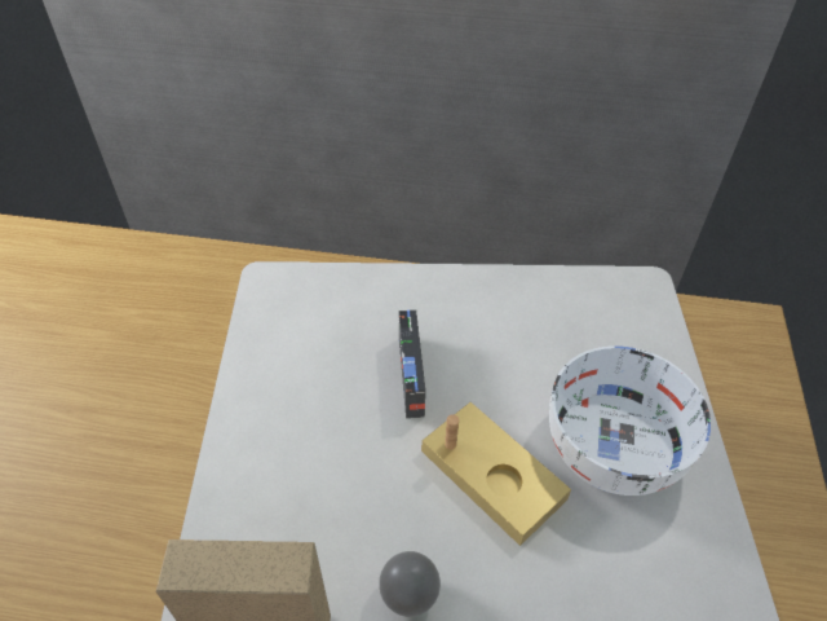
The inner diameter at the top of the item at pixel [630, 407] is 10.8 cm.
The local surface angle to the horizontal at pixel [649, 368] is 85 deg.
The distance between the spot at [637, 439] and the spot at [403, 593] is 22.3 cm.
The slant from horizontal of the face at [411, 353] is 0 deg.
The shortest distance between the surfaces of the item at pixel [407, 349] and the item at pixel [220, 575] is 15.8 cm.
